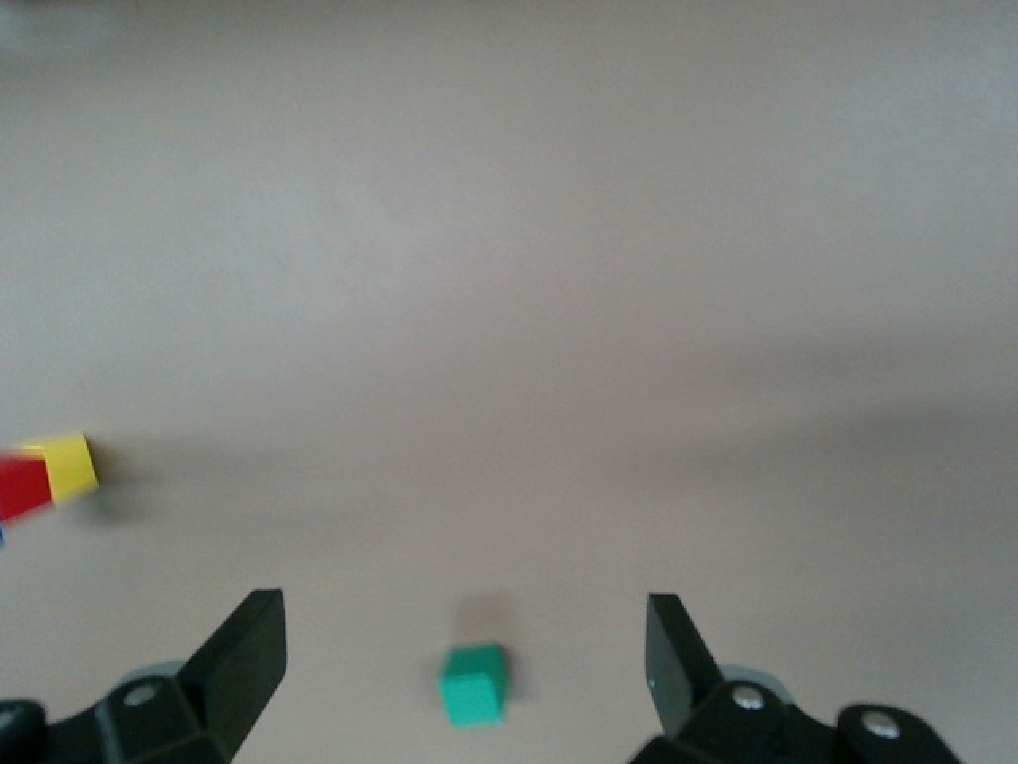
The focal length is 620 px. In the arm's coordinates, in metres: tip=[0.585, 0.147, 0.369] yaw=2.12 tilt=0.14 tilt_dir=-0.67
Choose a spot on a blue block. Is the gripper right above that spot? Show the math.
Blue block: at (474, 677)
Going straight down, the gripper lands at: (552, 383)
Gap right in the image ≈ -0.064 m
Gap up in the image ≈ -0.250 m
Image right, in the arm's axes = (cos(yaw), sin(yaw)) = (cos(2.12), sin(2.12)) = (-0.522, 0.853)
Image up, in the arm's axes = (-sin(yaw), cos(yaw)) = (-0.853, -0.522)
Move = gap right * image right + gap up * image up = -0.064 * (-0.522, 0.853) + (-0.250) * (-0.853, -0.522) = (0.247, 0.076) m
New position = tip + move = (0.585, 0.147) + (0.247, 0.076) = (0.832, 0.223) m
Length of the move = sqrt(0.247^2 + 0.076^2) = 0.258 m
Lined up (within 0.02 m)? 0.258 >= 0.02, so no
